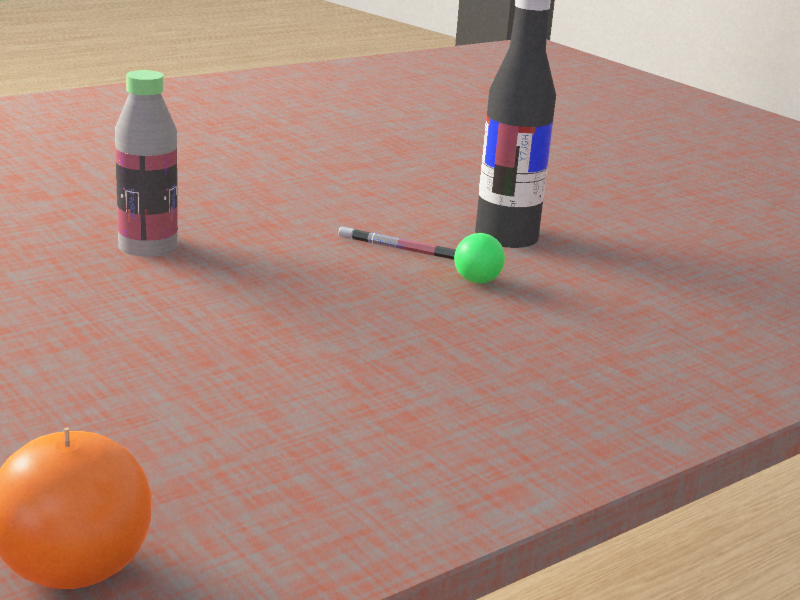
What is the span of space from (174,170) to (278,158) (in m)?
0.285

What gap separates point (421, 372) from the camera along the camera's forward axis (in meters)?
0.894

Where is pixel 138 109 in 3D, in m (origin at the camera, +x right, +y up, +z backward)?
(-0.214, 0.156, -1.006)

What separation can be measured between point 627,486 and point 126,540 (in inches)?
12.58

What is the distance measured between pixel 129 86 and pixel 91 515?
0.489 m

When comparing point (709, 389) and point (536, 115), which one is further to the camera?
point (536, 115)

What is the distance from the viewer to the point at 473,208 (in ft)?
3.983

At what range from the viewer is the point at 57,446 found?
0.629 m

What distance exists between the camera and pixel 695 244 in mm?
1166

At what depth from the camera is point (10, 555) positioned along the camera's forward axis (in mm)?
616

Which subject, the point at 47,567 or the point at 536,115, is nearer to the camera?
the point at 47,567

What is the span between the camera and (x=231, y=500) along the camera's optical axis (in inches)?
28.77

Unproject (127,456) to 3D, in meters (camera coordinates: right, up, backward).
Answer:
(-0.143, -0.082, -0.645)

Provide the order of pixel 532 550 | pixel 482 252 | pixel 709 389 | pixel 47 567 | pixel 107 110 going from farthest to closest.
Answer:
1. pixel 107 110
2. pixel 482 252
3. pixel 709 389
4. pixel 532 550
5. pixel 47 567

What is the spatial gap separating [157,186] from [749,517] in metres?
1.327

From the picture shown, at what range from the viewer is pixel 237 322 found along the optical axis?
0.948 metres

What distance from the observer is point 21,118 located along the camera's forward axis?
1.379 m
